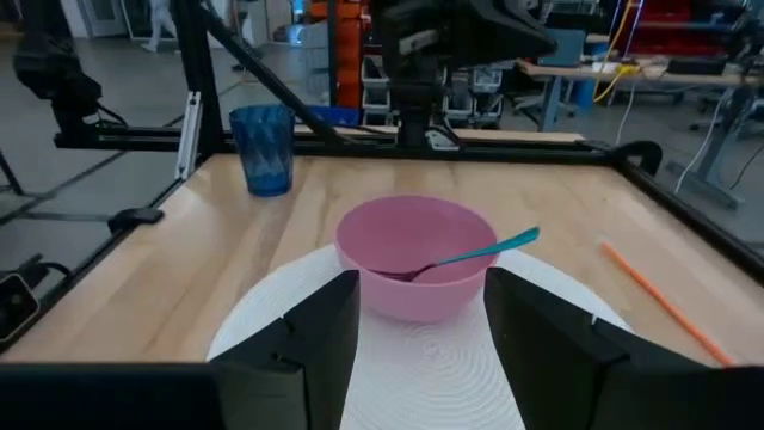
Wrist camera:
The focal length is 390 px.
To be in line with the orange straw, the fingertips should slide 28 centimeters right.
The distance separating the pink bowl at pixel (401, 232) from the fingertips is 31 centimeters.
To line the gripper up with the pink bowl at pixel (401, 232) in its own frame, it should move 1 centimeter right and 11 centimeters down.
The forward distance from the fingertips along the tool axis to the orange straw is 20 centimeters.
